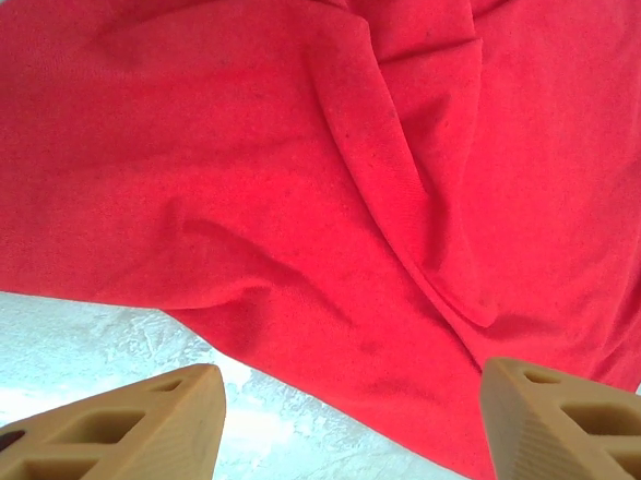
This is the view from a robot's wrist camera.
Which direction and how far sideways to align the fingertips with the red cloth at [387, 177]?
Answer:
right 0.019 m
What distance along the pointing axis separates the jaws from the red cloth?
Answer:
0.134 m
